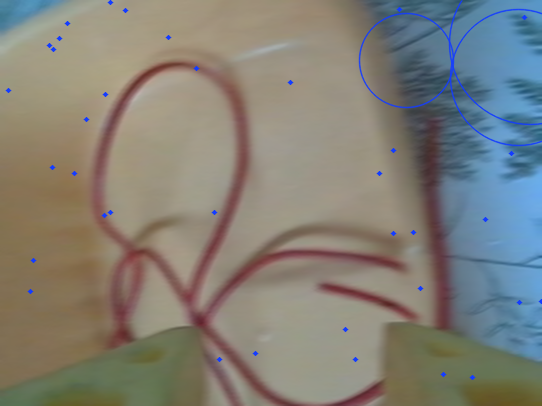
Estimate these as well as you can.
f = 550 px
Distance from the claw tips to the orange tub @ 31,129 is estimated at 15.5 centimeters.
